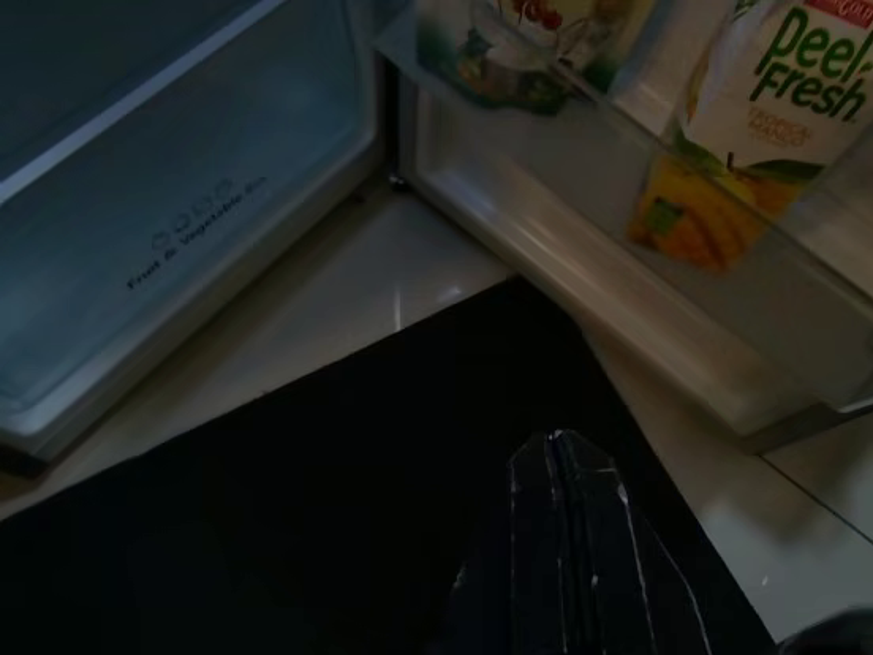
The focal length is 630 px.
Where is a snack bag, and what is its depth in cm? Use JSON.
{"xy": [796, 75], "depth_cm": 26.4}
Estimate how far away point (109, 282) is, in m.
0.540
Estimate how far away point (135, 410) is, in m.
0.643
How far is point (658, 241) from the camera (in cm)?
39.1
